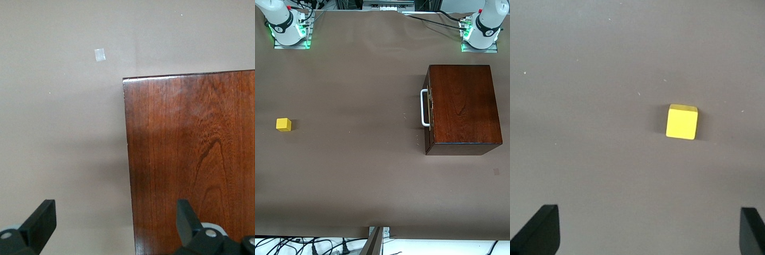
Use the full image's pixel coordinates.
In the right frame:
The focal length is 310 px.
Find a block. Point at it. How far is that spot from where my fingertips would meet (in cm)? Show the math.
Where the fingertips would meet: at (652, 214), depth ≈ 16.4 cm
Block: at (681, 122), depth ≈ 52.6 cm
Ahead = object depth − fingertip depth = 52.6 − 16.4 = 36.2 cm
Right of the fingertips ≈ 2.6 cm
Down from the fingertips ≈ -2.6 cm
Distance = √(ahead² + right² + down²) = √(36.2² + 2.6² + (-2.6)²) = 36.4 cm
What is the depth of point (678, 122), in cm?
52.7
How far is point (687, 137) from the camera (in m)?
0.530
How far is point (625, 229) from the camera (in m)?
0.626
